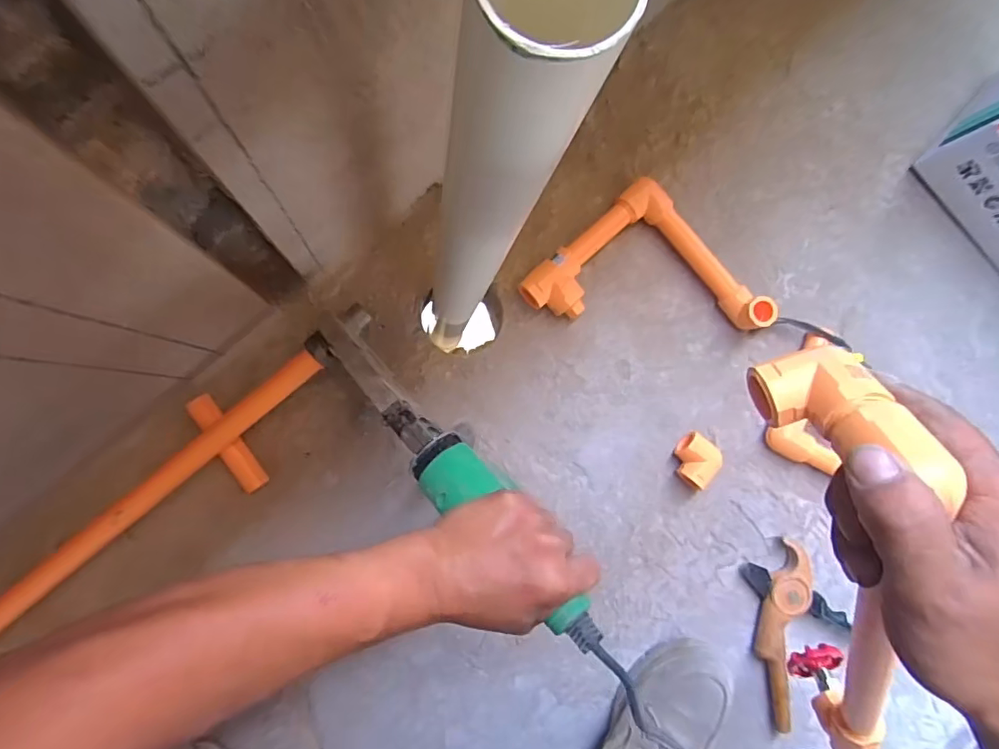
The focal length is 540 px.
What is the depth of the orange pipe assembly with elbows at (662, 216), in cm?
61.4
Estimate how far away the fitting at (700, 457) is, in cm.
61.6
